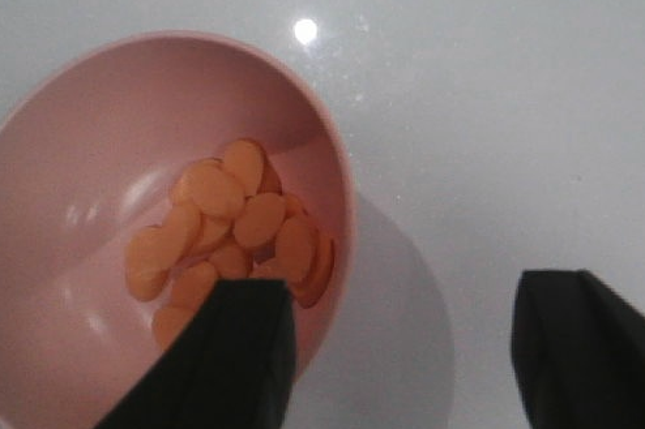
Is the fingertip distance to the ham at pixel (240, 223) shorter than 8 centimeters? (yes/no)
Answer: no
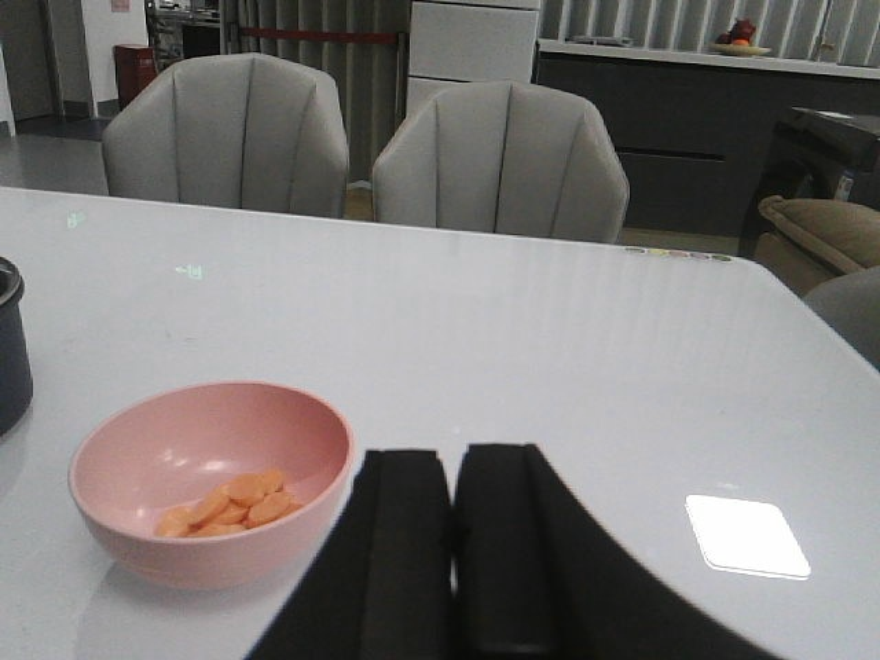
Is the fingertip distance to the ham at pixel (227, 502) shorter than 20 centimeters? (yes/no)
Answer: no
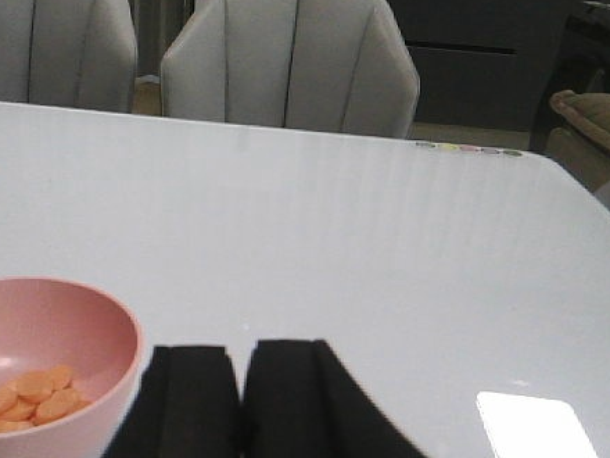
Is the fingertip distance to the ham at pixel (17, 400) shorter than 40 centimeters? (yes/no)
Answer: yes
